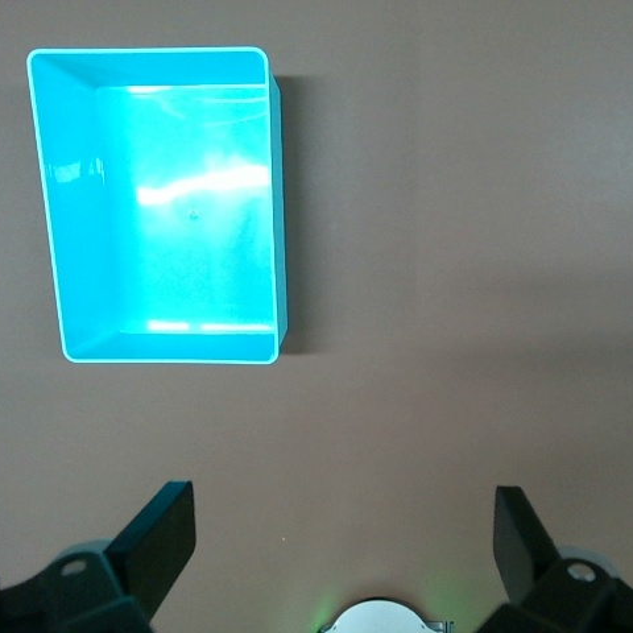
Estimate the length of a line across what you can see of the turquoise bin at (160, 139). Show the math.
Physical span ≈ 32.2 cm
Edges: (152, 49), (162, 362)
Apparent span = √((162 − 152)² + (362 − 49)²) = 313 px
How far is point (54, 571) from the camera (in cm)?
10.4
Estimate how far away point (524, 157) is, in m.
0.603
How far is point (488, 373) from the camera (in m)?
0.655
